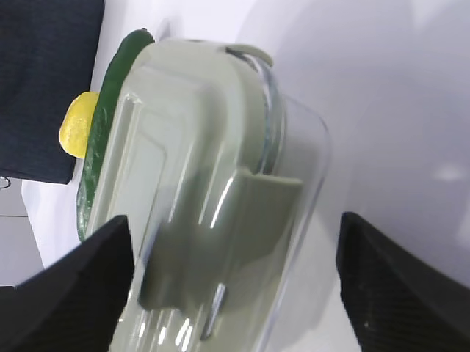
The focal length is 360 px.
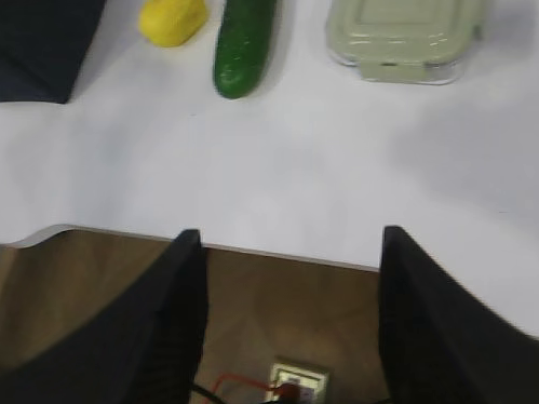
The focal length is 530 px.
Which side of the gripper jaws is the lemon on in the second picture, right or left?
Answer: left
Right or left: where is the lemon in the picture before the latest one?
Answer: left
